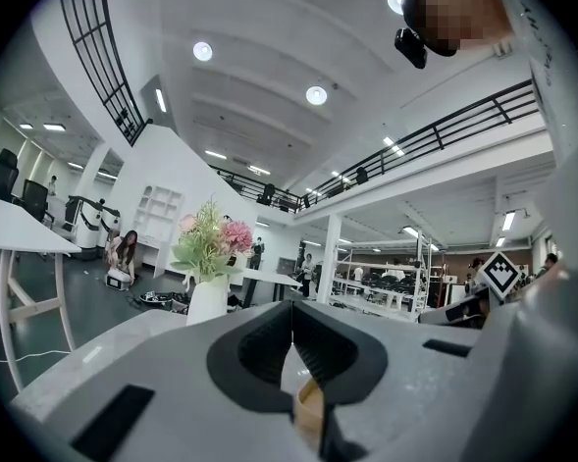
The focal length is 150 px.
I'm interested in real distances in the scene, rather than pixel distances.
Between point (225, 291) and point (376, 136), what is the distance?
20.244 feet

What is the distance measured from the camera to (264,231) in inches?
236.81

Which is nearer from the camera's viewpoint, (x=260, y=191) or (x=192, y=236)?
(x=192, y=236)

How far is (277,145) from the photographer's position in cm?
612.1

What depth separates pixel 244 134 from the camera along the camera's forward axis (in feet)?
18.535

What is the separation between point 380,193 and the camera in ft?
8.371

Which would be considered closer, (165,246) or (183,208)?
(165,246)

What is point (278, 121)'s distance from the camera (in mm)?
4937

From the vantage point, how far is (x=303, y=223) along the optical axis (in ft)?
16.830

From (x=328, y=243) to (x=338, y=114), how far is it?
4670 millimetres

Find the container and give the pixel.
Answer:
(308, 402)

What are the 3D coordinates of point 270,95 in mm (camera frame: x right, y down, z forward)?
(-630, -4617, 3950)

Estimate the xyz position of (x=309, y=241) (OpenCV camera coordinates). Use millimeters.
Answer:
(936, 491, 6641)

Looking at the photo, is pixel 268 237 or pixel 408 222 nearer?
pixel 408 222

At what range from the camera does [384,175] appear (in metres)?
2.425

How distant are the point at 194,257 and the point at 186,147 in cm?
434.1

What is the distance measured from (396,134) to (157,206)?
7.288m

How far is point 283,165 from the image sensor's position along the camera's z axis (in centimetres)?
728.2
